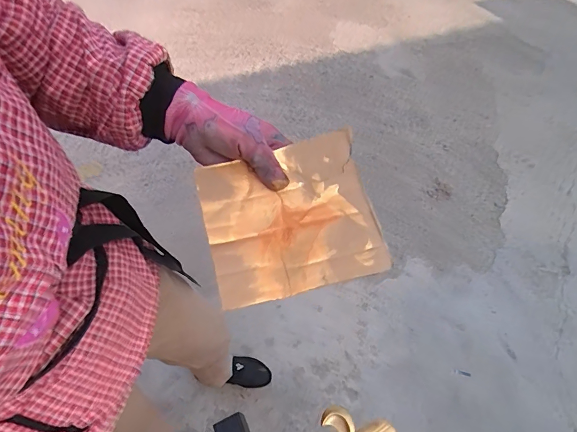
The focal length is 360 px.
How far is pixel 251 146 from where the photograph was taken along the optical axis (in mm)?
322

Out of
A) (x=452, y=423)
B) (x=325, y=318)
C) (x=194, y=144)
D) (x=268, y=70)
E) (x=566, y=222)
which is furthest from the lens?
(x=268, y=70)

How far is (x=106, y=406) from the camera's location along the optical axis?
37.2 cm

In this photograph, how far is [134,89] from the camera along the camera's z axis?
1.003 ft

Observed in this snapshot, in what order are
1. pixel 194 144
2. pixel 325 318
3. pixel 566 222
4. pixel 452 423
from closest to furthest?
pixel 194 144 → pixel 452 423 → pixel 325 318 → pixel 566 222

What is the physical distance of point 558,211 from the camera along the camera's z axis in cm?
137.9

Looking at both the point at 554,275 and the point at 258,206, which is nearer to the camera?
the point at 258,206

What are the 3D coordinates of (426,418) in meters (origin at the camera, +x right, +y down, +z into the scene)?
(0.385, 0.568, 1.013)

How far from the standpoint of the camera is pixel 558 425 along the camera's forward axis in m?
1.00

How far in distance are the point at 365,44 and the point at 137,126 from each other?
1.93 meters

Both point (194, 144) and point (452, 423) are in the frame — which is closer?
point (194, 144)

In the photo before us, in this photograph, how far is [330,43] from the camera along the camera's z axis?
6.570 feet

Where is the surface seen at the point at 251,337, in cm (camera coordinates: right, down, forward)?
(-11.9, 39.6, 117.5)

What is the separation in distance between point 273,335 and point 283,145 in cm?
94.7

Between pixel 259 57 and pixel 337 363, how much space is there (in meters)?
1.55

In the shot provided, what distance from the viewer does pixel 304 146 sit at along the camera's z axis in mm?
353

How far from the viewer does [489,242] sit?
1343mm

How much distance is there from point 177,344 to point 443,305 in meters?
0.89

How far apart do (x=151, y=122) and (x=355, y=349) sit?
99.5 centimetres

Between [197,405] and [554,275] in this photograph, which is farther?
[554,275]

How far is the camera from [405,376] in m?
1.07

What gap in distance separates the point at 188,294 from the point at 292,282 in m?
0.37

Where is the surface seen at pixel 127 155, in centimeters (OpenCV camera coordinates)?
(-68.4, -25.8, 154.3)
